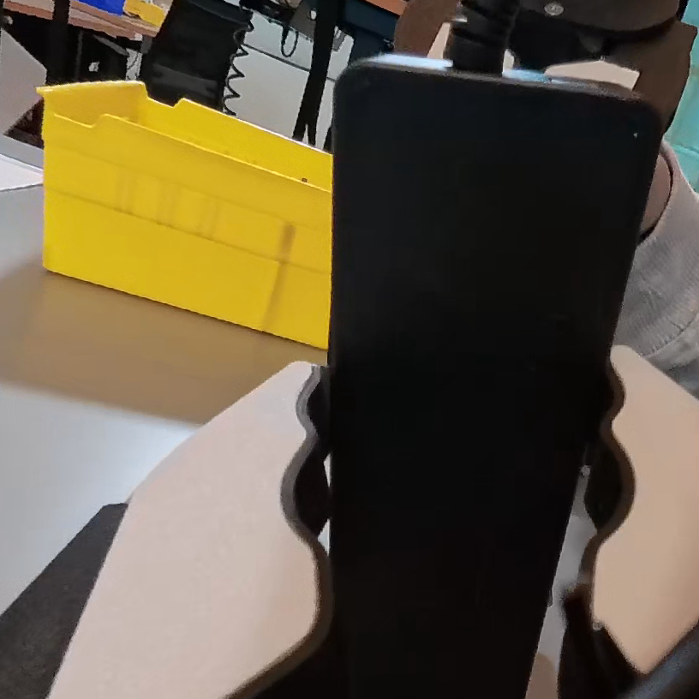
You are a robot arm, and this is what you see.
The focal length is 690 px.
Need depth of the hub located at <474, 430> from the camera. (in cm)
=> 11.9cm
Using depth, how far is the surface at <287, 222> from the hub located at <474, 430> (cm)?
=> 33.3cm
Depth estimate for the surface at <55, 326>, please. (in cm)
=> 39.7cm
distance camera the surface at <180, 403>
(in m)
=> 0.359m
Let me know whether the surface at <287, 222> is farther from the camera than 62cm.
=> no
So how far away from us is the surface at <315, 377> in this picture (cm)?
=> 12.3cm
